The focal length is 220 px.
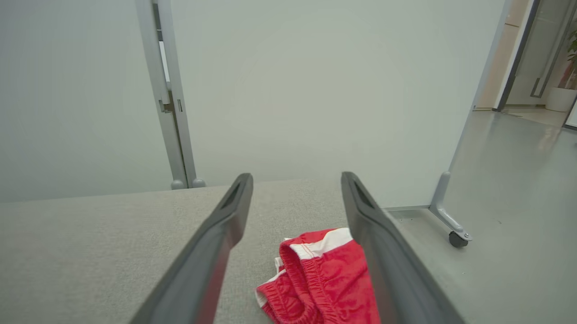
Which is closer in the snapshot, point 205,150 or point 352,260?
point 352,260

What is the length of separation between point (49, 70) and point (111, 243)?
1.865ft

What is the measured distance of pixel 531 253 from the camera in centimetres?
96.6

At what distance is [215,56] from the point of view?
24.15 inches

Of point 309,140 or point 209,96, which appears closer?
point 209,96

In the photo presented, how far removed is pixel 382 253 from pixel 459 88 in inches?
36.80

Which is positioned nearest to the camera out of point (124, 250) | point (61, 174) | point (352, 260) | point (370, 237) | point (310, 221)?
point (370, 237)

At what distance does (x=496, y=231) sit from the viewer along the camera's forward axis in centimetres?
101.2

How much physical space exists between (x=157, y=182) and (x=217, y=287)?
0.786 meters

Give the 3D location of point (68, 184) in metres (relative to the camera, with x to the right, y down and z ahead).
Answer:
(-0.695, 0.074, 0.680)

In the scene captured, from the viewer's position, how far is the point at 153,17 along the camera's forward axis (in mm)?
556

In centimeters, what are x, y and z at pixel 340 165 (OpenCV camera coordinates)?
(19.6, 1.7, 82.1)

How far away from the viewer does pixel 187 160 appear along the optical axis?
72.7 centimetres

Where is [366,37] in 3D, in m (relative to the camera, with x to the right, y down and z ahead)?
(0.231, -0.363, 0.644)

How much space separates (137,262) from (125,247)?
38 millimetres

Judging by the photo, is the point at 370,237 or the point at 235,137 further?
the point at 235,137

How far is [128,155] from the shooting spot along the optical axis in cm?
68.2

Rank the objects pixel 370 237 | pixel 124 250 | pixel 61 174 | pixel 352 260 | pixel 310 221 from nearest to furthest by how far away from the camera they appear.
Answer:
1. pixel 370 237
2. pixel 352 260
3. pixel 124 250
4. pixel 310 221
5. pixel 61 174

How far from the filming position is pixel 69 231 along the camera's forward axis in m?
0.327

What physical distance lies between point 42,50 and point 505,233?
1.833 m

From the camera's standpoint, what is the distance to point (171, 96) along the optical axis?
0.643 meters

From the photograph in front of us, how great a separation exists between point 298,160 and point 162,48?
1.710 feet

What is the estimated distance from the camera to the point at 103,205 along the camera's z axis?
39.9 centimetres
